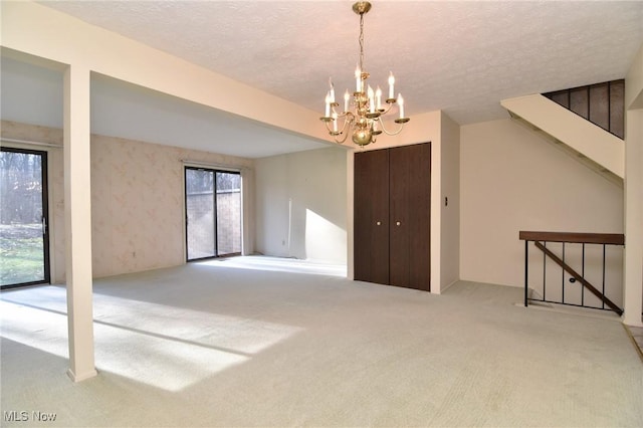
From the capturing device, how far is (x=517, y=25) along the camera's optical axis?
2.31 meters

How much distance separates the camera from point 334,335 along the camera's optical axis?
9.52ft

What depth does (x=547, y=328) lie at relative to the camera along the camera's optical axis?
306 centimetres

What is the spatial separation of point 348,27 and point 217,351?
2.70 metres

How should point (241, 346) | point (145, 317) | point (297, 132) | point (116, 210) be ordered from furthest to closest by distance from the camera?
point (116, 210), point (297, 132), point (145, 317), point (241, 346)

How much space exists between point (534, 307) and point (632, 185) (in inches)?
62.8

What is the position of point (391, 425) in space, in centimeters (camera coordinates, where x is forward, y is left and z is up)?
(170, -38, -114)

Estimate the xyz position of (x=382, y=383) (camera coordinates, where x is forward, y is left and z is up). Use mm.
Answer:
(2102, -403, -1122)

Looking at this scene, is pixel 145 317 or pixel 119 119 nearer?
pixel 145 317

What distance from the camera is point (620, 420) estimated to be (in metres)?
1.73

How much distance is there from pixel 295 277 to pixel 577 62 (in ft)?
14.6

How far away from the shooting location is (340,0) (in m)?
2.01

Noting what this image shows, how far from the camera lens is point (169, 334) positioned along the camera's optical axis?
295 cm

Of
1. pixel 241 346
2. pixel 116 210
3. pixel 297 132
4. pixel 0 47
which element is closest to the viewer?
pixel 0 47

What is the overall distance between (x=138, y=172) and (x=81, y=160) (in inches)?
169

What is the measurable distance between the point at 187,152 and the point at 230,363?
18.2 ft

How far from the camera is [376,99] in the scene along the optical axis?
2322mm

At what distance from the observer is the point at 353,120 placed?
2496 millimetres

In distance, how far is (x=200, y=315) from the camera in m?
3.45

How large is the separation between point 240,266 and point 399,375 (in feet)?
15.8

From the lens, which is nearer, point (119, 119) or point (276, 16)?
point (276, 16)

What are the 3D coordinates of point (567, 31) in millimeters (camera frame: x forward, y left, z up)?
(2396, -1857, 1379)

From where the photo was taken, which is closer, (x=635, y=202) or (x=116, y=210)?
(x=635, y=202)
